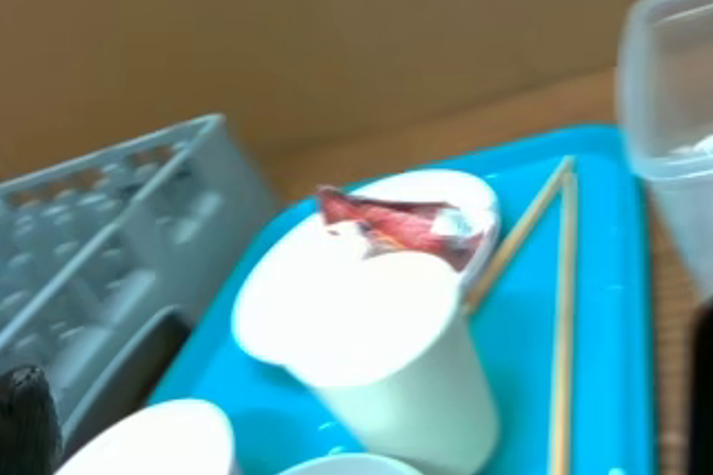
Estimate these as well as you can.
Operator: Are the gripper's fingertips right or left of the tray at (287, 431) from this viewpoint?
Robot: right
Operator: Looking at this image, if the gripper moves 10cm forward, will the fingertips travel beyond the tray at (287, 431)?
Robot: no
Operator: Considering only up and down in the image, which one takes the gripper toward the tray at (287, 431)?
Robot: down
